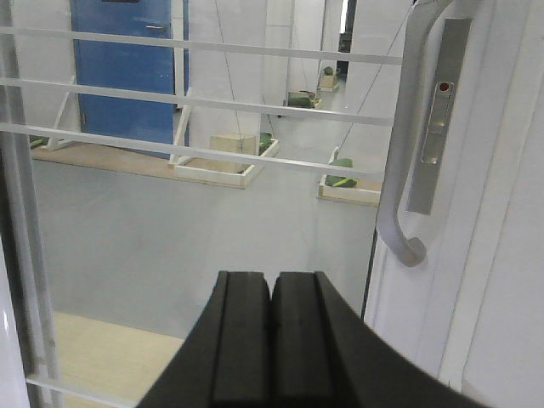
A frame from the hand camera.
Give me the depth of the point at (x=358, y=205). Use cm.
56.4 cm
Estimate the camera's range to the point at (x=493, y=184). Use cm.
46.3 cm
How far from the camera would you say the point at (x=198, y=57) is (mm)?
522 mm
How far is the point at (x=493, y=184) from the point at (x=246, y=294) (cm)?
44.0 cm
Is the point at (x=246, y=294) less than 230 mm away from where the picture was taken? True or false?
true
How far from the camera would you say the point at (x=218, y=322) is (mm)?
92 mm
